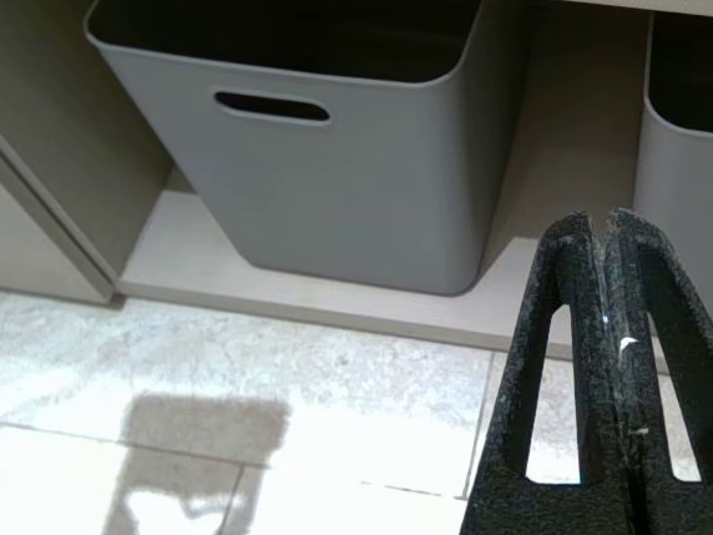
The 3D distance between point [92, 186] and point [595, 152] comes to 474 millimeters.
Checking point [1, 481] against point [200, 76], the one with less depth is point [200, 76].
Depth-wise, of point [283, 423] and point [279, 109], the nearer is point [279, 109].
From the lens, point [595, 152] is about 815 millimeters away.
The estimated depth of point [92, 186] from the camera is 785 millimeters.
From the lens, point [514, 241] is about 783 millimeters away.
